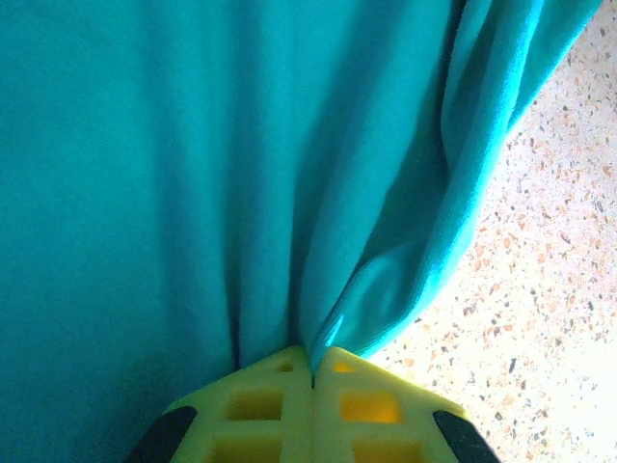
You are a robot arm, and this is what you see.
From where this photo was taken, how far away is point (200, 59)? 92 millimetres
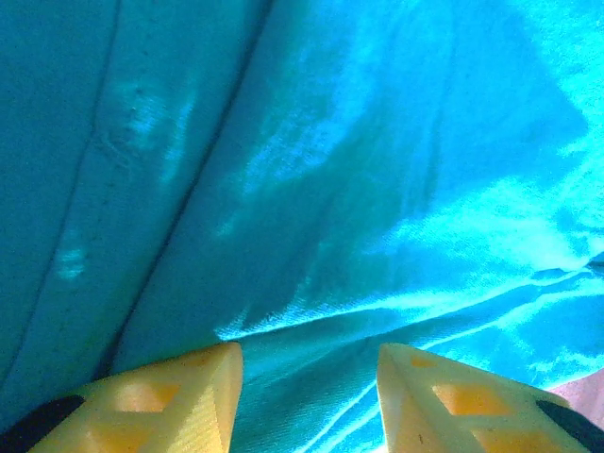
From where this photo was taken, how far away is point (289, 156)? 73 millimetres
